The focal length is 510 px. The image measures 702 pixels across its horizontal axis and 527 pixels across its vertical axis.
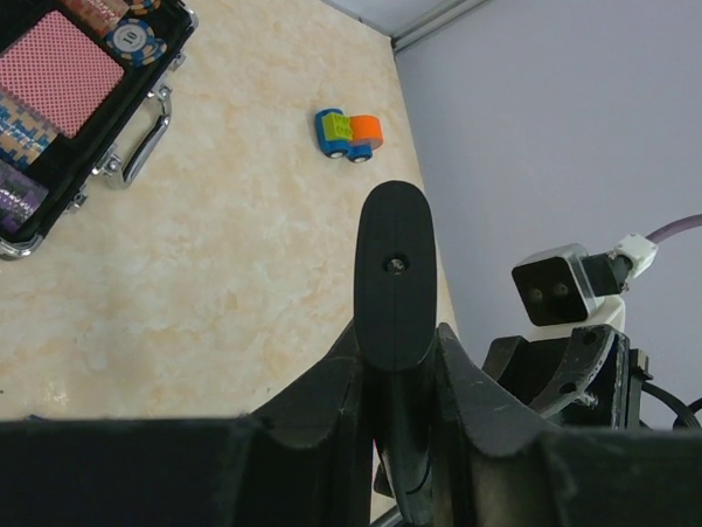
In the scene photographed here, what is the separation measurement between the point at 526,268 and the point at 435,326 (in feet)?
0.72

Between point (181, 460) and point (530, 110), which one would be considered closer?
point (181, 460)

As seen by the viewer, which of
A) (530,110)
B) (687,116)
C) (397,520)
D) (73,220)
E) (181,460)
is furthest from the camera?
(530,110)

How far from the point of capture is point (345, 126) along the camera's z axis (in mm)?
662

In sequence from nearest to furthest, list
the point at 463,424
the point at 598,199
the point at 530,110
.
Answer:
the point at 463,424, the point at 598,199, the point at 530,110

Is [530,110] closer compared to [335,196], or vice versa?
[335,196]

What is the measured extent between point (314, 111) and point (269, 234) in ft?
0.68

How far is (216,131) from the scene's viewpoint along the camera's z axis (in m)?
0.55

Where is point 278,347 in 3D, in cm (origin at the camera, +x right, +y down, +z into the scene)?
(-7.5, 8.9, 54.1)

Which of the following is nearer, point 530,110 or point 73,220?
point 73,220

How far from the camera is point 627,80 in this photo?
0.70m

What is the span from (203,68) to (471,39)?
0.51m

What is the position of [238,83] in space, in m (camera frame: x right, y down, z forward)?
(-0.126, -0.205, 0.590)

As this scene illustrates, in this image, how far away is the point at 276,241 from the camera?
1.888 ft

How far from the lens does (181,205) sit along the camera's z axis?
1.627ft

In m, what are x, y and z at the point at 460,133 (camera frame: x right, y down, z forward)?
(0.195, -0.229, 0.879)

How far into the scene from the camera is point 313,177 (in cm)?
64.7

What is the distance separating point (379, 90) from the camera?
81.8 cm

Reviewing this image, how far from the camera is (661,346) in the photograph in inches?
27.11

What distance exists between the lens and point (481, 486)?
0.06 metres

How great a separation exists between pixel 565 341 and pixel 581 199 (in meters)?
0.57

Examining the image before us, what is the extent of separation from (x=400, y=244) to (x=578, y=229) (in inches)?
29.50

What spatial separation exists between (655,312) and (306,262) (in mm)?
507
